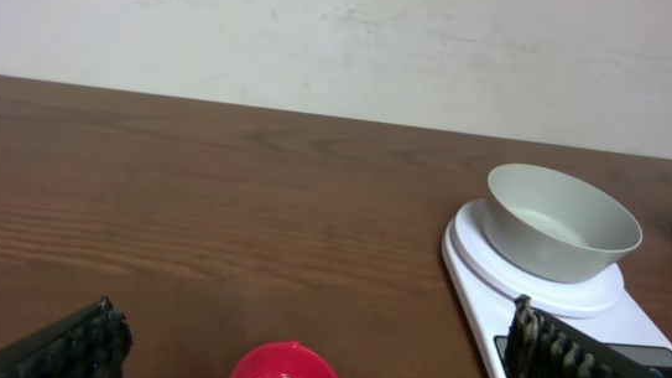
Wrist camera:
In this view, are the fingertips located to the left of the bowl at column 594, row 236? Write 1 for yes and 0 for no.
1

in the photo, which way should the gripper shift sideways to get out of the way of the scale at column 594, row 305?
left

